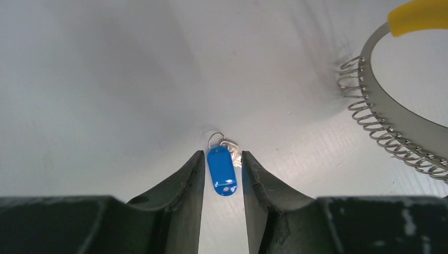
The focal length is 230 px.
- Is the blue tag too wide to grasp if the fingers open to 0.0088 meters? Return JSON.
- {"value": true}
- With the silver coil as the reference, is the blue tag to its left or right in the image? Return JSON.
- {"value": "left"}
